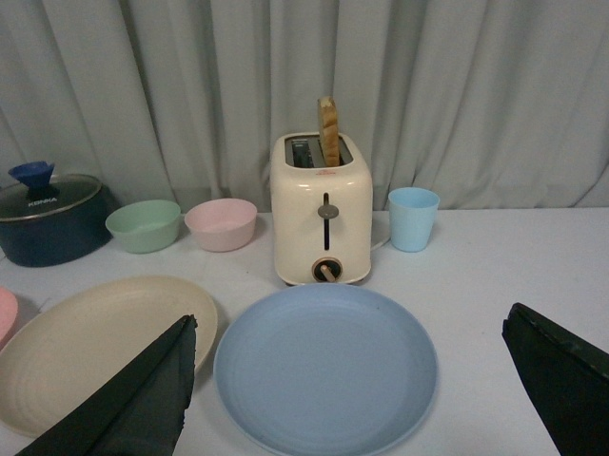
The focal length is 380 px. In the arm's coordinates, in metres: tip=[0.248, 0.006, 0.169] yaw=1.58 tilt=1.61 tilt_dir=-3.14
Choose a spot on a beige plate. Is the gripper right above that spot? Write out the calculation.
Beige plate: at (96, 347)
Going straight down, the gripper lands: below the picture
Offset right in the picture ≈ -0.255 m
Offset up in the picture ≈ 0.244 m
Picture right, in the arm's axes = (cos(yaw), sin(yaw)) = (cos(1.58), sin(1.58)) = (-0.009, 1.000)
Picture up, in the arm's axes = (-sin(yaw), cos(yaw)) = (-1.000, -0.009)
Move = offset right × picture right + offset up × picture up = -0.255 × (-0.009, 1.000) + 0.244 × (-1.000, -0.009) = (-0.242, -0.257) m
Goal = tip + move = (0.248, 0.006) + (-0.242, -0.257) = (0.006, -0.251) m
Length of the move = √((-0.242)² + (-0.257)²) = 0.353 m
Lined up (within 0.02 m)? 0.353 ≥ 0.02, so no
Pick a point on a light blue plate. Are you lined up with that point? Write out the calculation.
Light blue plate: at (325, 365)
Going straight down, the gripper lands: below the picture
Offset right in the picture ≈ 0.007 m
Offset up in the picture ≈ 0.216 m
Picture right, in the arm's axes = (cos(yaw), sin(yaw)) = (cos(1.58), sin(1.58)) = (-0.009, 1.000)
Picture up, in the arm's axes = (-sin(yaw), cos(yaw)) = (-1.000, -0.009)
Move = offset right × picture right + offset up × picture up = 0.007 × (-0.009, 1.000) + 0.216 × (-1.000, -0.009) = (-0.216, 0.005) m
Goal = tip + move = (0.248, 0.006) + (-0.216, 0.005) = (0.032, 0.011) m
Length of the move = √((-0.216)² + 0.005²) = 0.216 m
Lined up (within 0.02 m)? 0.216 ≥ 0.02, so no
